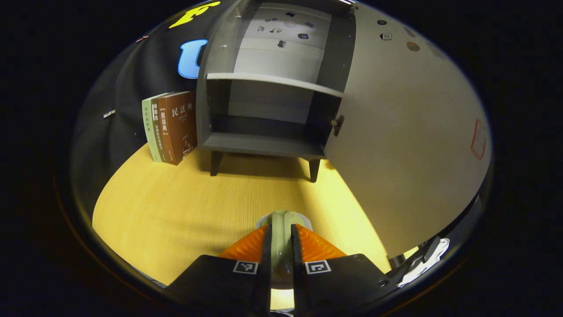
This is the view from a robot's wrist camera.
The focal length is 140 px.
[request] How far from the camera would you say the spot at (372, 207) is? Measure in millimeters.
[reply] 189
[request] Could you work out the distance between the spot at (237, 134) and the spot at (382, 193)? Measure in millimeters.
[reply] 381
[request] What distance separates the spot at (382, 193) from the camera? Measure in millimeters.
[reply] 177
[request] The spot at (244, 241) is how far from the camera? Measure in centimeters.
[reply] 9.1
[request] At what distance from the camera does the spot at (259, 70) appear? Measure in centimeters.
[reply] 45.7
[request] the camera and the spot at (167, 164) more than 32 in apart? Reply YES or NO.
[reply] NO
